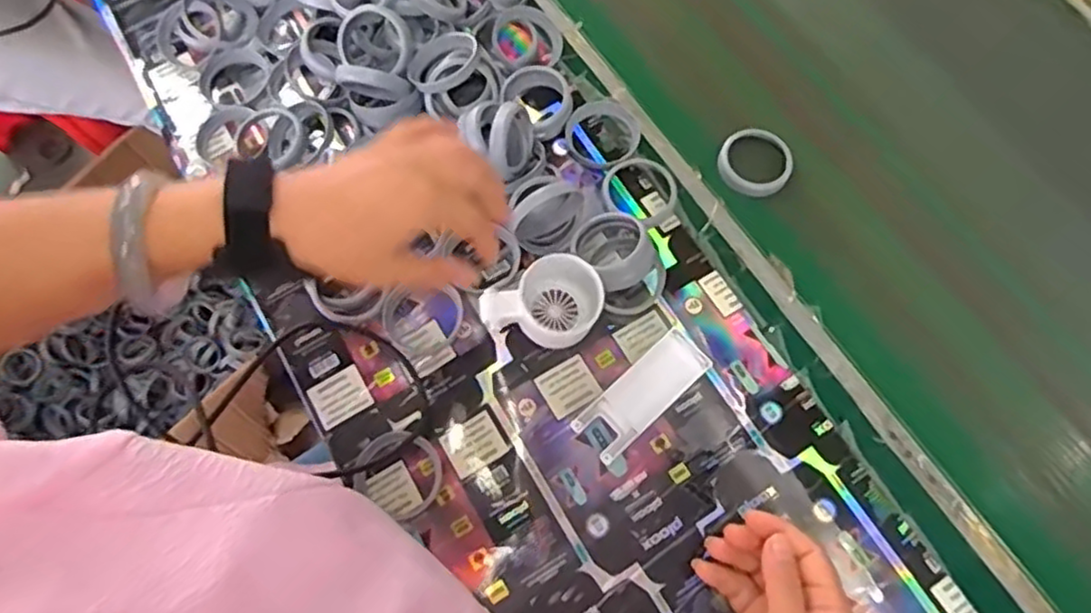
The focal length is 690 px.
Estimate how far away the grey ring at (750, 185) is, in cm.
58.1
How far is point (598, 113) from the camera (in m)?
0.555
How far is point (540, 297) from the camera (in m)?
0.470
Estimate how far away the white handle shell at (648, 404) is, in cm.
49.8
